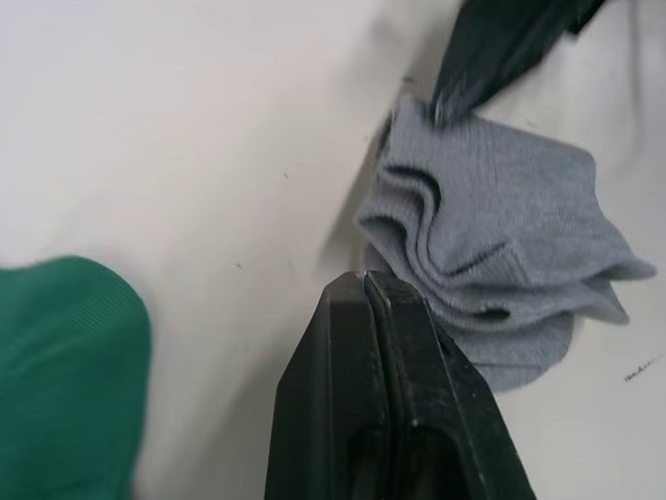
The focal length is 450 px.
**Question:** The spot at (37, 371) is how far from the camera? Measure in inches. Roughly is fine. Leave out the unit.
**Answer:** 5

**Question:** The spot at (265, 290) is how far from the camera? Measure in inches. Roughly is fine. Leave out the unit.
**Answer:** 6

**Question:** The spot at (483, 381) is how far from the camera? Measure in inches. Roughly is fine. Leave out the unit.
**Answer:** 3

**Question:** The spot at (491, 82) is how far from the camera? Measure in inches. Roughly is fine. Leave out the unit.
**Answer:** 6

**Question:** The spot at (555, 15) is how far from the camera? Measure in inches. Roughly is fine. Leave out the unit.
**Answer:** 6

